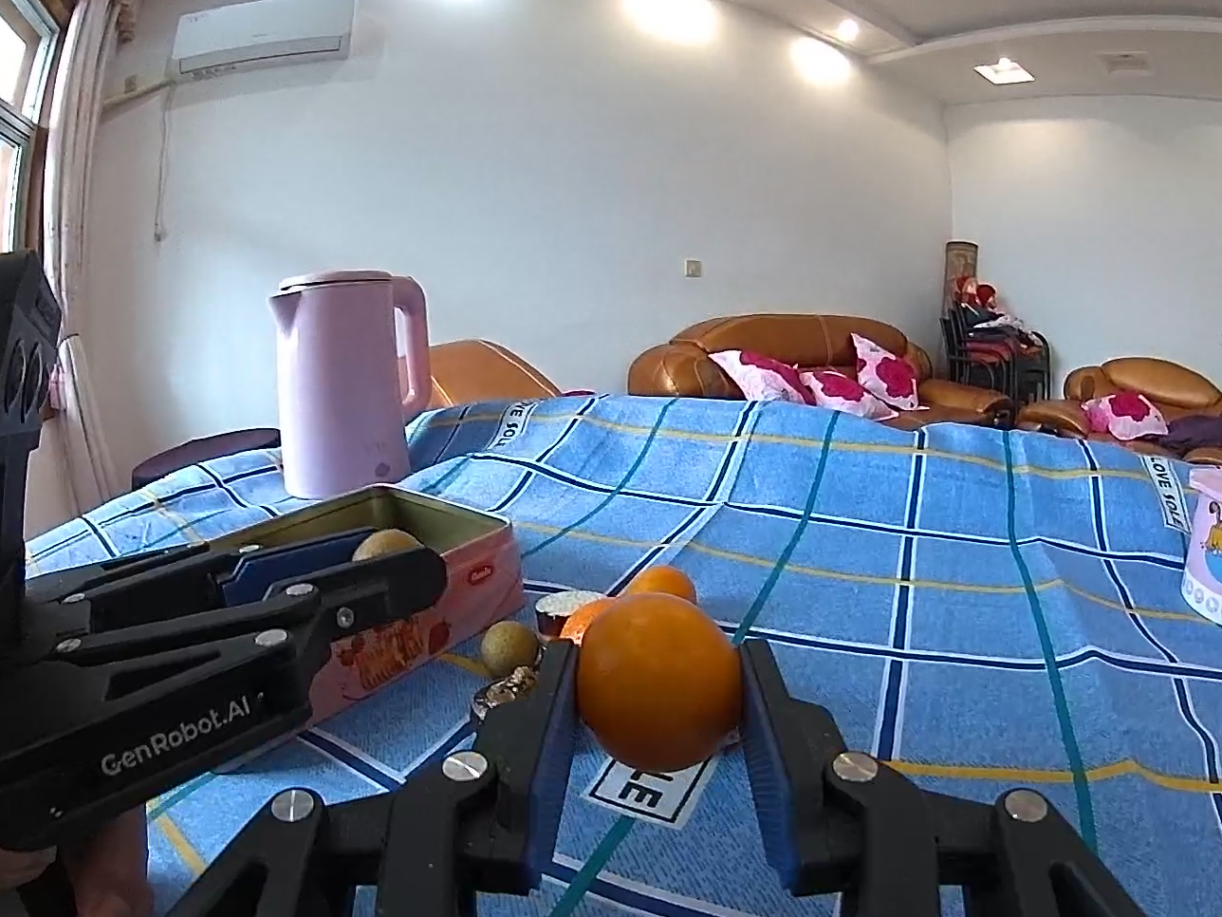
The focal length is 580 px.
> Using only one horizontal arrow key, which one, left or right, walks a crosshair from the small orange @ x=658, y=674 onto the pink kettle?
Left.
> Is the claim 'the pink kettle is not on the left side of the photo' correct?
No.
> Suppose someone insists the pink kettle is not closer to the camera than the small orange @ x=658, y=674. Are they right or wrong?
Right.
> A rope from the camera is just long enough to reach the small orange @ x=658, y=674. Would it reach the pink kettle too?
No.
